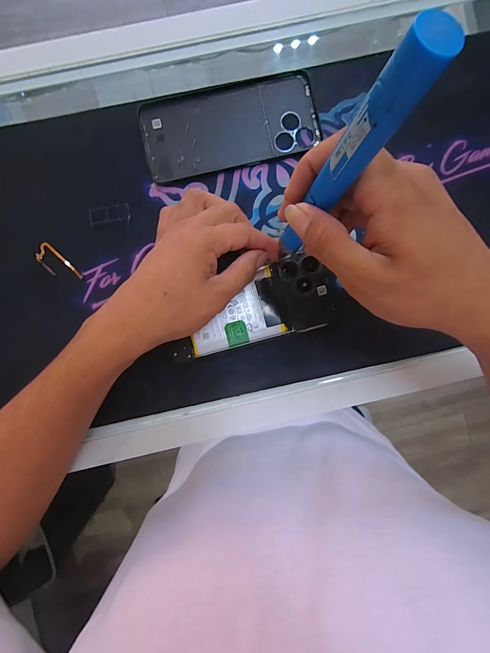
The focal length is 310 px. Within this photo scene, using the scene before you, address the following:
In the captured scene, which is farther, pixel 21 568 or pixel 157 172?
pixel 21 568

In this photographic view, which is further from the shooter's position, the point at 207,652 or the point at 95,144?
the point at 95,144

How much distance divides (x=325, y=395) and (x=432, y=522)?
0.131 m

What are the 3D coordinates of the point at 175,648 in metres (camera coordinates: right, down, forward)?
(-0.033, 0.151, 0.146)

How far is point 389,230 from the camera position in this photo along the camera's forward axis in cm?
16.4

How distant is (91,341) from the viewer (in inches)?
8.85

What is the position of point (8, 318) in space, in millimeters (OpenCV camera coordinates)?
(-226, -8, 298)

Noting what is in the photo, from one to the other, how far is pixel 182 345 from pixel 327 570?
19.7 centimetres

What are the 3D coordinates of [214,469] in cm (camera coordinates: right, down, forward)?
(-2.7, 12.9, 28.0)

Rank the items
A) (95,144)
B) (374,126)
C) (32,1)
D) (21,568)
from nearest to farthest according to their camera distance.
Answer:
(374,126), (95,144), (21,568), (32,1)

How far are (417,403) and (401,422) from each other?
123 millimetres

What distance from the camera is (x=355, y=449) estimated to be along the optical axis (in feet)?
0.925

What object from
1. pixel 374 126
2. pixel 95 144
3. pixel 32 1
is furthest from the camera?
pixel 32 1

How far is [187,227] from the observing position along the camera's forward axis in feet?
0.764

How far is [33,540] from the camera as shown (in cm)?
100.5

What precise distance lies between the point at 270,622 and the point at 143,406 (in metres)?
0.191

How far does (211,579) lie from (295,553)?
0.051 m

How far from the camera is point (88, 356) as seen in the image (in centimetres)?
22.2

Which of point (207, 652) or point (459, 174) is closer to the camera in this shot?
point (207, 652)

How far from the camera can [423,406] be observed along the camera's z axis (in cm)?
141.4

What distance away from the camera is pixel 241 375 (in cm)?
30.3

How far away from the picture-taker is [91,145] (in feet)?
0.956

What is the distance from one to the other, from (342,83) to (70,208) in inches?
11.22
